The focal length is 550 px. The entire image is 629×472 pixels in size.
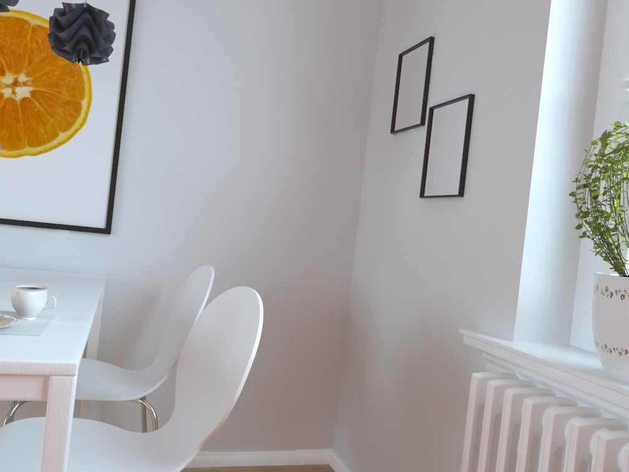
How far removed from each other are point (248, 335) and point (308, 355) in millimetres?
1181

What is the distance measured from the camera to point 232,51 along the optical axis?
2273 mm

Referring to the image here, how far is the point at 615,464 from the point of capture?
1021mm

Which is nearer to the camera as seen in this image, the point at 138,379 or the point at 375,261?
the point at 138,379

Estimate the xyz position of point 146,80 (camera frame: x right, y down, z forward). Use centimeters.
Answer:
(-67, -62, 217)

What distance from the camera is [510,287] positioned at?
1.49m

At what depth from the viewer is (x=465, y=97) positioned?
1.75m

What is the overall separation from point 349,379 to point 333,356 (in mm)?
128

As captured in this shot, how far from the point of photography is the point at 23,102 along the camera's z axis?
2.02m

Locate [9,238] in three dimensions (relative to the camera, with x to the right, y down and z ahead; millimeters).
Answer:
(-1149, 8, 2036)

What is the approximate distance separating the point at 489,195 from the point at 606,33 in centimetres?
52

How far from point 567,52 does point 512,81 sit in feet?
0.50

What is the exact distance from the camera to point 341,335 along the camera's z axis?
2.49 metres

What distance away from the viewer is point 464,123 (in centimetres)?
175

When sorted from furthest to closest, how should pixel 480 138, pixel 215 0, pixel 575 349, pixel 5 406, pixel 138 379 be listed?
pixel 215 0
pixel 5 406
pixel 138 379
pixel 480 138
pixel 575 349

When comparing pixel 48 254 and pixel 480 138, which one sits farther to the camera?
pixel 48 254

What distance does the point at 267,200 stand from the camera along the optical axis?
235 cm

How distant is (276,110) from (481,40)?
3.04 ft

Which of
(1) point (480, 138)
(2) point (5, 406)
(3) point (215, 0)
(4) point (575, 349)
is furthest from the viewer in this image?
(3) point (215, 0)

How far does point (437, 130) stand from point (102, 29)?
3.63ft

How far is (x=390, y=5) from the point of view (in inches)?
94.2

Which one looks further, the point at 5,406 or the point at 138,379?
the point at 5,406

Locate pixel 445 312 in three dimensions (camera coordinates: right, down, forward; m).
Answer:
(0.42, 0.24, 1.77)
